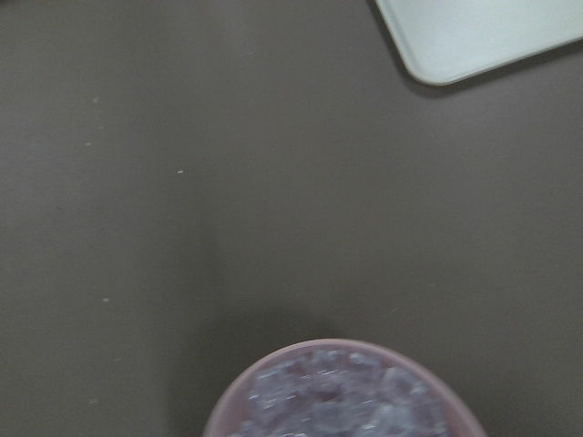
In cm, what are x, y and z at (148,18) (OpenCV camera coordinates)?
(-17.1, -24.0, 50.2)

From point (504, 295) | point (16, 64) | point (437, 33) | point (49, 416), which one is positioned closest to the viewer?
point (504, 295)

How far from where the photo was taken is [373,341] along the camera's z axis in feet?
1.231

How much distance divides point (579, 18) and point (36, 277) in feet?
2.017

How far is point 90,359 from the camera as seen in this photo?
1.332ft

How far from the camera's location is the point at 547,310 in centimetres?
36.2

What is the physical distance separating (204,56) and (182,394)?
0.355 metres

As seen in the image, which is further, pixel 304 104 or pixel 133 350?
pixel 304 104

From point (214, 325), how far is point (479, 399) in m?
0.239

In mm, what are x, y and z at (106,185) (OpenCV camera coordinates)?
(-198, -38, 452)

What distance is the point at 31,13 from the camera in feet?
1.736

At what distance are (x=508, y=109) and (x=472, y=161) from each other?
66mm

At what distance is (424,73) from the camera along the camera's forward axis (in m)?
0.433

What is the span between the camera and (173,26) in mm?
494

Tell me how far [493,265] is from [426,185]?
0.094 meters

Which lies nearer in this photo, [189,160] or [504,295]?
[504,295]

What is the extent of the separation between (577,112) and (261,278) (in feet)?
1.117

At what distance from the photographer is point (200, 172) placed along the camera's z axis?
17.36 inches

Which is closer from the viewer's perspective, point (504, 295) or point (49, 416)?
point (504, 295)

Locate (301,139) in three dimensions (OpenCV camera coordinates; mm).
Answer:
(9, -83, 435)

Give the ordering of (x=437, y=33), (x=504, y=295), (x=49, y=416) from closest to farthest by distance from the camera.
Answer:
(x=504, y=295) < (x=49, y=416) < (x=437, y=33)

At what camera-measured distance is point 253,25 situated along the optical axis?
47.9cm

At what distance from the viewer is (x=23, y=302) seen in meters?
0.430
